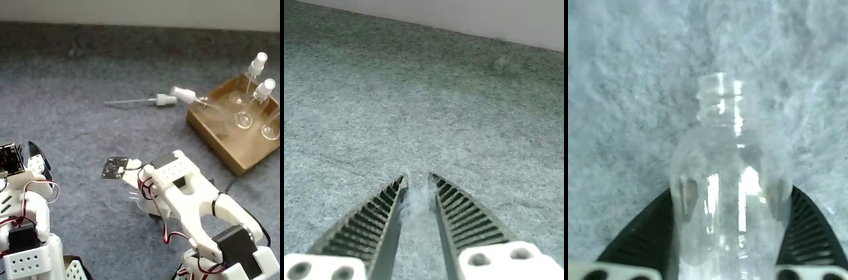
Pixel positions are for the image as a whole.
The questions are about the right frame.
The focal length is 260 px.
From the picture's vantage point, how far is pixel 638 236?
9.2 cm

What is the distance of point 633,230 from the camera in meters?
0.094

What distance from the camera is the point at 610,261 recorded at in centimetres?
8.0

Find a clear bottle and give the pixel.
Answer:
[728,151]

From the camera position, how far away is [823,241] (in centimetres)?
8.7

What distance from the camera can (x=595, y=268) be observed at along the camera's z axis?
73 mm

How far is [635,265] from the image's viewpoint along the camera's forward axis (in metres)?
0.082

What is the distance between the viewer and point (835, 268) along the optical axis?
7.4cm
